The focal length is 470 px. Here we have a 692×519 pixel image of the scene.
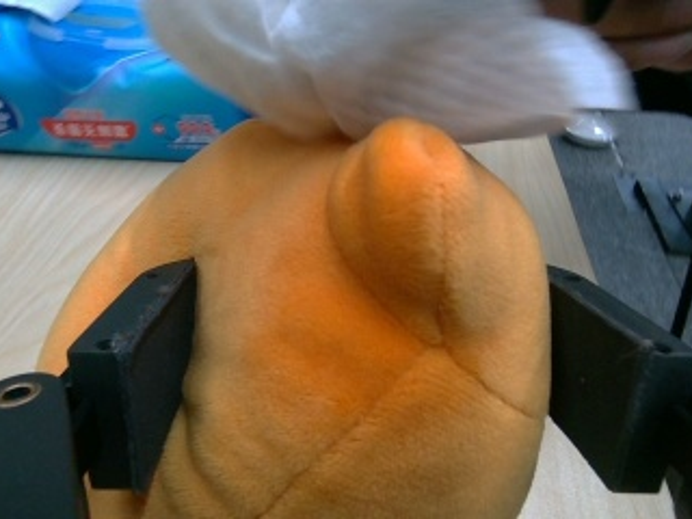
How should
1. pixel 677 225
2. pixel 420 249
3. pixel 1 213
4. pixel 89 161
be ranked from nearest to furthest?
pixel 420 249, pixel 1 213, pixel 89 161, pixel 677 225

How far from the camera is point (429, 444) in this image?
0.069 m

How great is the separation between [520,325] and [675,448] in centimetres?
2.6

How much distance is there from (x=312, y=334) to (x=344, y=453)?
18 mm

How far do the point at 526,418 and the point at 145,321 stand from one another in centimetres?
5.9

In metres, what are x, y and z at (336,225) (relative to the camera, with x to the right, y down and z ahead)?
(-0.002, -0.005, 0.075)

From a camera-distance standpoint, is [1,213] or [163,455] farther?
[1,213]

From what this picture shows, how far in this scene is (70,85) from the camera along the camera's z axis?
0.257 m

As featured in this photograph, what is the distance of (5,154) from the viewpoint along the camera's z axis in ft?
0.976

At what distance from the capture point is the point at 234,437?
0.241 ft

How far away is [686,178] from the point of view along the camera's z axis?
53.88 inches

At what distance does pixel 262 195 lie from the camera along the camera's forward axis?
3.43 inches

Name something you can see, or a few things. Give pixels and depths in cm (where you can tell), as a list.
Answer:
- plush toy (364, 325): 7.2 cm
- wipe (396, 57)

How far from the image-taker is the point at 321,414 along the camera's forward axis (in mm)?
71

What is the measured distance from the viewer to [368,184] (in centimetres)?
7.0

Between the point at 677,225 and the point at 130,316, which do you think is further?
the point at 677,225

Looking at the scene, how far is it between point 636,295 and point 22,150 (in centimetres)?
116.2

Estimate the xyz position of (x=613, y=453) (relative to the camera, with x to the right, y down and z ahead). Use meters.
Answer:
(0.040, 0.029, 0.072)
